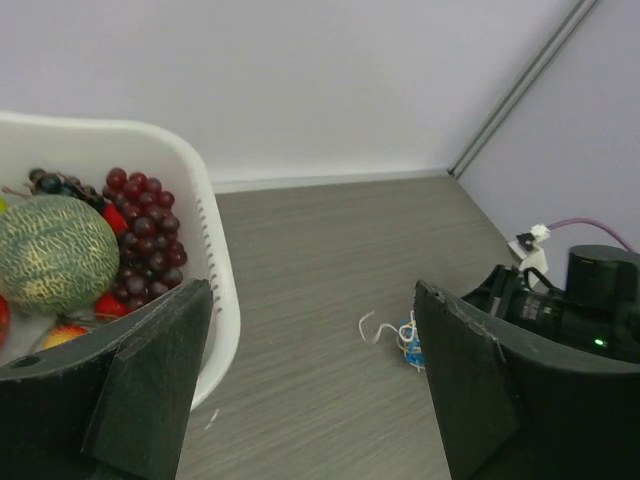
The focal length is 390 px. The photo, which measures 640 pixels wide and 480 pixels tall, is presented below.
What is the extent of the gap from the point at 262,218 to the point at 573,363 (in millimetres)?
574

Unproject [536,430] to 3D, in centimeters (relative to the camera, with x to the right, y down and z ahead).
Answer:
(3.7, 3.2, 6.7)

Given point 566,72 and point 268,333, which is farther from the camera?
point 566,72

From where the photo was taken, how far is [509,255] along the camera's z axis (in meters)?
0.794

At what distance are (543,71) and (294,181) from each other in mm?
536

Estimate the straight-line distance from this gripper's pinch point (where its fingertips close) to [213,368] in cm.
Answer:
18.8

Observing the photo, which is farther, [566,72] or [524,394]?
[566,72]

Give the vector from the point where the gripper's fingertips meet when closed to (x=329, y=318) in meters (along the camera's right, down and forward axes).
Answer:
(0.015, 0.088, 0.396)

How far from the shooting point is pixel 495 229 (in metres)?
0.838

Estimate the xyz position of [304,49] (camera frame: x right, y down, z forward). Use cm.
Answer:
(-2.3, -26.4, 53.5)

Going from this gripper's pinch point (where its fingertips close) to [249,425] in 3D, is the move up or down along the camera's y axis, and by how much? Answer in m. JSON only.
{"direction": "down", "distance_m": 0.179}

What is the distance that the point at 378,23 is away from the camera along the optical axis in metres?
0.553

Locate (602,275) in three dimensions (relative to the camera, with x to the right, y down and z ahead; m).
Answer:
(0.291, 0.035, 0.401)

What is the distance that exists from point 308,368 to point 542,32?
0.725 m

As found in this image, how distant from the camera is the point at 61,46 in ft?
1.344

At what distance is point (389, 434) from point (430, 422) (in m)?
0.064

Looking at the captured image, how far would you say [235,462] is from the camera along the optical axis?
39.4cm

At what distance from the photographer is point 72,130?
42.6 cm

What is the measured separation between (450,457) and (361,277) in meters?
0.506

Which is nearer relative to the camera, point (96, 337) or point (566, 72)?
point (96, 337)

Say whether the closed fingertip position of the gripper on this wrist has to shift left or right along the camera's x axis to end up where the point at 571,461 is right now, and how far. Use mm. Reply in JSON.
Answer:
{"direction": "right", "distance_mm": 44}

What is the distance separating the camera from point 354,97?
0.642m

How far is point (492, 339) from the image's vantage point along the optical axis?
0.087 m

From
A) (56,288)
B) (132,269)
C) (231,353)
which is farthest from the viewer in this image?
(132,269)

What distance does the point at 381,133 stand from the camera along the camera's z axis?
0.745m

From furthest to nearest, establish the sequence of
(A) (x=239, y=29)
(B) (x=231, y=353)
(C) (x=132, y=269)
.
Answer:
(A) (x=239, y=29)
(C) (x=132, y=269)
(B) (x=231, y=353)

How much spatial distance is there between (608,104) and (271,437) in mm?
764
